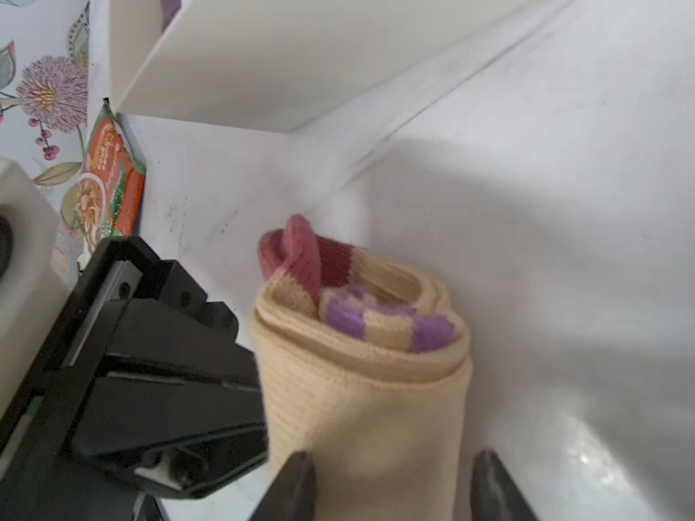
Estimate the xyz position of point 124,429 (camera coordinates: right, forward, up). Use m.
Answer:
(-0.063, 0.139, -0.044)

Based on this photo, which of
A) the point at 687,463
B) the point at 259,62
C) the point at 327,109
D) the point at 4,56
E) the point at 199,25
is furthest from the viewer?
the point at 4,56

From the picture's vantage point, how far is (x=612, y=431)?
0.100 metres

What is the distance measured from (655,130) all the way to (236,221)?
207 millimetres

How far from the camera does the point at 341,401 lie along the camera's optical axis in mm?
95

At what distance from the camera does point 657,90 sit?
0.275 feet

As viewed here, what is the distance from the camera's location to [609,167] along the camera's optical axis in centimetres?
9.3

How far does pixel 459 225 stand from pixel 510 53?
0.149 feet

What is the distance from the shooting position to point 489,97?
116 mm

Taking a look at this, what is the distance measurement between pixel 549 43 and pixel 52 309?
17.0 cm

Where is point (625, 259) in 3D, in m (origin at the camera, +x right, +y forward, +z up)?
(0.061, 0.093, 0.000)

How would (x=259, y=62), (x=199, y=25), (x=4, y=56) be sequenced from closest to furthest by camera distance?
(x=199, y=25), (x=259, y=62), (x=4, y=56)

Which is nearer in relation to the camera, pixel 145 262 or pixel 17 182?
pixel 17 182

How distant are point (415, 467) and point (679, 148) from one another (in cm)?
8.2

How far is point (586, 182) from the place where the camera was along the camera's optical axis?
9.7 centimetres

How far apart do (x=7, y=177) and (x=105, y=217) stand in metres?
0.358

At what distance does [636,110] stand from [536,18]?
0.111 ft

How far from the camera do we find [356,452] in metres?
0.097

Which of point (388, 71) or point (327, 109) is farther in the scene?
point (327, 109)

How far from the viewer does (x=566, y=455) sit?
10.9 cm

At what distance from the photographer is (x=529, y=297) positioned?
11.2 cm

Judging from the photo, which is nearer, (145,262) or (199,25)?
(199,25)

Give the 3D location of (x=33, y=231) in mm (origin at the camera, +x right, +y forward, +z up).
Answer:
(-74, 114, 7)
